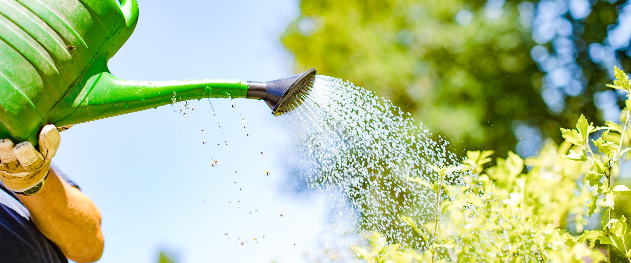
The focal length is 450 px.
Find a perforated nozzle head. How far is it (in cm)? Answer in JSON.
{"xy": [283, 91], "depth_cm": 67.9}
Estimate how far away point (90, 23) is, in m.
0.55
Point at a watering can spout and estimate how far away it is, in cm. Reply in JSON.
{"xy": [166, 92], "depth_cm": 59.5}
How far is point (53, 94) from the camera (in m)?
0.52
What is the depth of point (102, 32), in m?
0.56
